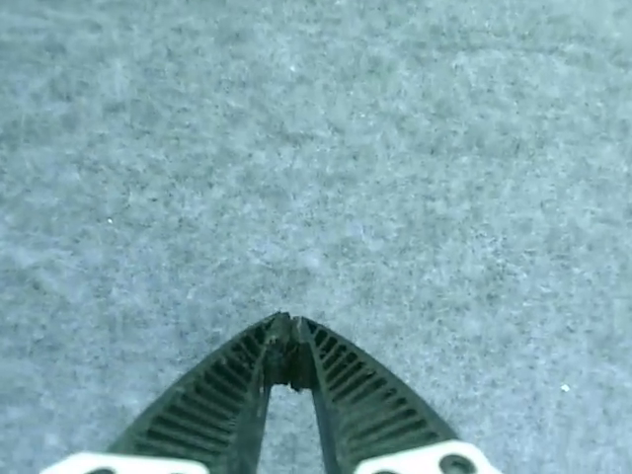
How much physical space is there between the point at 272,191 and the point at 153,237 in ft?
0.13

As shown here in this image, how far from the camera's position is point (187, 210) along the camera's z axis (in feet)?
0.47

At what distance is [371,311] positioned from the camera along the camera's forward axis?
0.14m

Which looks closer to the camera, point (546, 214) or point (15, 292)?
point (15, 292)

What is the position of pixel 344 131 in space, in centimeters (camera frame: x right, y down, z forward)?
(0.6, -3.7, 15.5)

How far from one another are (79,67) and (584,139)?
0.18 meters

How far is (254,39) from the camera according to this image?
0.515ft

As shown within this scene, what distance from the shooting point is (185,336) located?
138mm

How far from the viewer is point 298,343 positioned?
0.384 feet

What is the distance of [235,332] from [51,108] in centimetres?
9.4

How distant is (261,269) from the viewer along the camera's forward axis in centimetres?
14.3

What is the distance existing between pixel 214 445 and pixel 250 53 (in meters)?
0.13

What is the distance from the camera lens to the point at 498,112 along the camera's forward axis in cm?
16.3

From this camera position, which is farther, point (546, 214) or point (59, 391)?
point (546, 214)

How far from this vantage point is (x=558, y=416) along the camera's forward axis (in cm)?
14.6

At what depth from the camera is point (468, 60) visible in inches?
6.49

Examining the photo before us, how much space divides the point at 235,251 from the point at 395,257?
0.173ft

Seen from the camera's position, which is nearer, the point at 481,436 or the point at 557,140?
the point at 481,436

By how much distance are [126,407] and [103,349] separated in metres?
0.02

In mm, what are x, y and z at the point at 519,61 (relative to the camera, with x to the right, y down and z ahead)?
(72, -66, 167)

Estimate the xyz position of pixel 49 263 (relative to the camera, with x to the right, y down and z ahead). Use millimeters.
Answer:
(-84, 8, 137)
